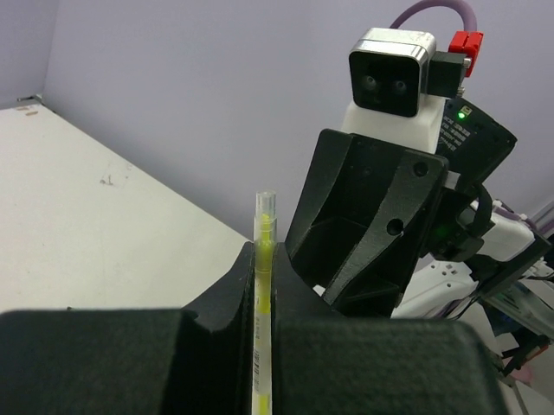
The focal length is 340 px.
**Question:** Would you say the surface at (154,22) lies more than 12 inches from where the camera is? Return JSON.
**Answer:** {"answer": true}

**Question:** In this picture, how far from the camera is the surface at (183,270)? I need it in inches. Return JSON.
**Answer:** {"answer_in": 23.4}

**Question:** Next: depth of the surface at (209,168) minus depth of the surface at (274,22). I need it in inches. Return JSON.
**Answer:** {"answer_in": 6.1}

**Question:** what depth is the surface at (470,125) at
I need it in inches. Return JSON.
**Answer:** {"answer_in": 9.1}

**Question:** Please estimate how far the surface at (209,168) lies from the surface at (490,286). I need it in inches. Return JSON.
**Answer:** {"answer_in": 22.8}

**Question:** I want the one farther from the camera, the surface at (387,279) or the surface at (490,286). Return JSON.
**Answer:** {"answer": "surface at (490,286)"}

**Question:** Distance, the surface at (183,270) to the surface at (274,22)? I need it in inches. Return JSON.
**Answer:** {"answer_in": 18.7}

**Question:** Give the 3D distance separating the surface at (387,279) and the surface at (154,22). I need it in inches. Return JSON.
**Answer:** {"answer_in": 27.4}

